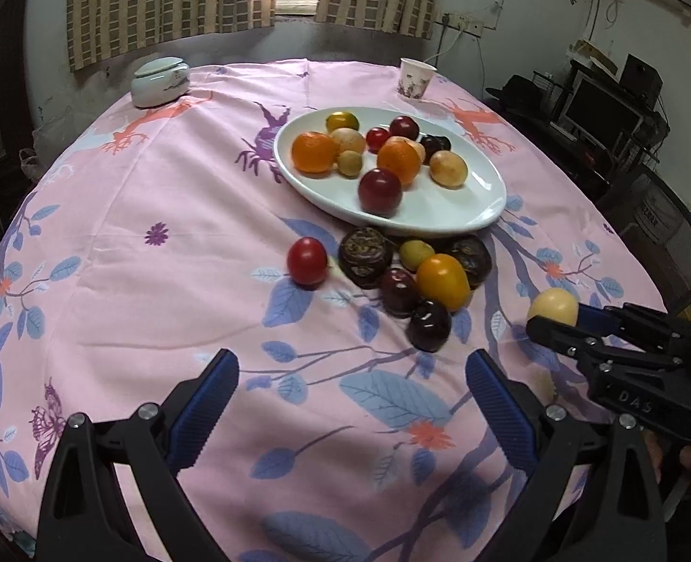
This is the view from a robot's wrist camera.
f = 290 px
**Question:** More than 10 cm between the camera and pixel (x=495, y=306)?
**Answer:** Yep.

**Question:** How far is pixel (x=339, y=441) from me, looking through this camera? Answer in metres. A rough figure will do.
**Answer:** 0.13 m.

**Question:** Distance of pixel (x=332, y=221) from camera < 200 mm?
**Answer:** Nope.

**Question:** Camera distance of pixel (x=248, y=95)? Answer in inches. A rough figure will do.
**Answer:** 17 in.

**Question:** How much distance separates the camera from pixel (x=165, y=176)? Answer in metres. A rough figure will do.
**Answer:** 0.27 m.

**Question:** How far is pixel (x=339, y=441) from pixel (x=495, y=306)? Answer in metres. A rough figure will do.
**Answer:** 0.16 m.

